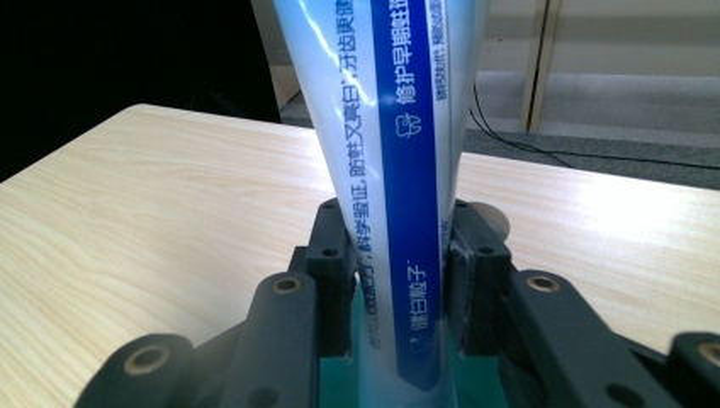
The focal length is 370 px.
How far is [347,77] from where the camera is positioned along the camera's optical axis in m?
0.077

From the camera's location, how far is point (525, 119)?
1.377 m

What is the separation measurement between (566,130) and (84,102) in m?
1.594

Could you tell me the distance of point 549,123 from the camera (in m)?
1.403

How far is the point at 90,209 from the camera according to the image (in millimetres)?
375

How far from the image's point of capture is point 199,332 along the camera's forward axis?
0.248 m

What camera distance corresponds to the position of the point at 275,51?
1.629 m

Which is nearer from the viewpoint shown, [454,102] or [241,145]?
[454,102]

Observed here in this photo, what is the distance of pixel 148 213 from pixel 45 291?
99mm

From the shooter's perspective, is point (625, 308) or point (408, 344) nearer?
point (408, 344)

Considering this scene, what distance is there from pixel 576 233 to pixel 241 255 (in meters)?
0.245

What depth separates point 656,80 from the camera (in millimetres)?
1285

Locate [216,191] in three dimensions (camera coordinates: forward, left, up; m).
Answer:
(0.360, 0.139, 0.012)

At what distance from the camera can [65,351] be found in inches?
10.08

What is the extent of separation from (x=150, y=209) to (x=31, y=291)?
0.110 m

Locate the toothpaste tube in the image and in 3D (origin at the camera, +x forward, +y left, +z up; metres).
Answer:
[399, 170], at (0.079, -0.009, 0.007)

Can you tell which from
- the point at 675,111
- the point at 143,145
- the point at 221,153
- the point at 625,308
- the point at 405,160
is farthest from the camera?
the point at 675,111

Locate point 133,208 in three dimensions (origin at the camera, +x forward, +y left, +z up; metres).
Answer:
(0.365, 0.225, -0.005)
